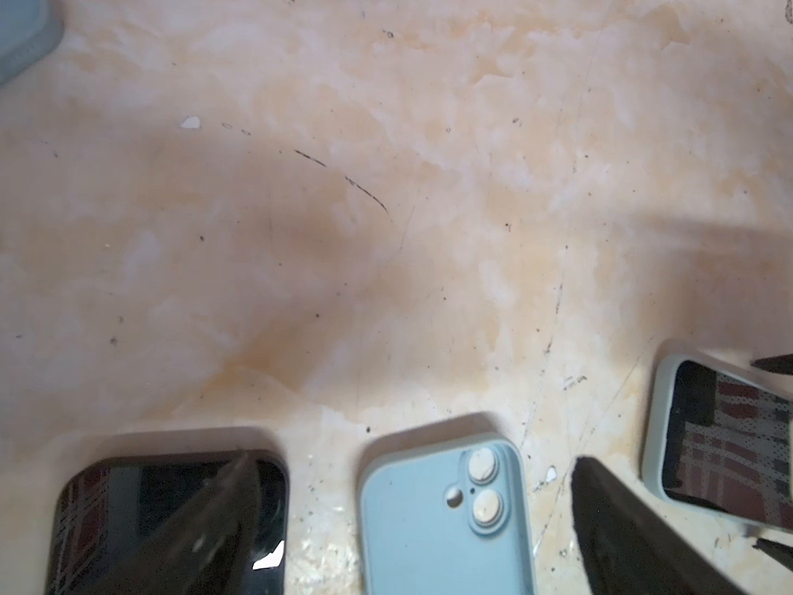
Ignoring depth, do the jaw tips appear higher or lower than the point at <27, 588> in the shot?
higher

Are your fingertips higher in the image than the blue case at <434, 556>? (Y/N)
Y

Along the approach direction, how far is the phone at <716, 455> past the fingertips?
about 8.0 centimeters

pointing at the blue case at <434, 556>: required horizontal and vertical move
right: 0.9 centimeters; down: 8.6 centimeters

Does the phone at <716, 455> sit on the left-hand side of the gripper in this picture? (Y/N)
N

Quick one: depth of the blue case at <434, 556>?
about 15.8 centimeters

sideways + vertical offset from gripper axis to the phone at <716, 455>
right: 17.4 centimeters; down: 9.4 centimeters

